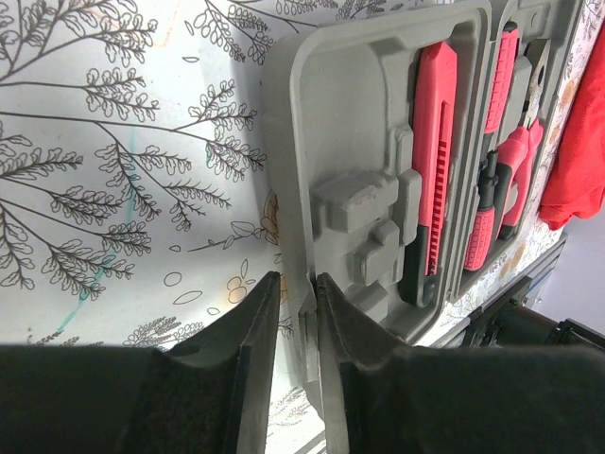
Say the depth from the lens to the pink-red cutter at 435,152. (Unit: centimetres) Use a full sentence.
From where the picture was taken, the pink-red cutter at 435,152 is about 18.5 cm away.

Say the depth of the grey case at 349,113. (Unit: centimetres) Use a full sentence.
From where the picture was taken, the grey case at 349,113 is about 15.3 cm away.

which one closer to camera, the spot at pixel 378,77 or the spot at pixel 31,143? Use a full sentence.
Of the two, the spot at pixel 378,77 and the spot at pixel 31,143, the one nearest the camera is the spot at pixel 31,143.

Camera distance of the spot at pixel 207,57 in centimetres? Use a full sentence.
Measured from the camera, the spot at pixel 207,57 is 10.9 cm away.

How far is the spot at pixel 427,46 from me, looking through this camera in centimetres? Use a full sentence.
Along the camera's viewing axis, the spot at pixel 427,46 is 16.3 cm out.

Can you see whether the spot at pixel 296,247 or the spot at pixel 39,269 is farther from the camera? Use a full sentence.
Comparing the spot at pixel 296,247 with the spot at pixel 39,269, the object at greater depth is the spot at pixel 296,247.

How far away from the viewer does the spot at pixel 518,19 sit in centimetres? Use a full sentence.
Along the camera's viewing axis, the spot at pixel 518,19 is 21.2 cm out.

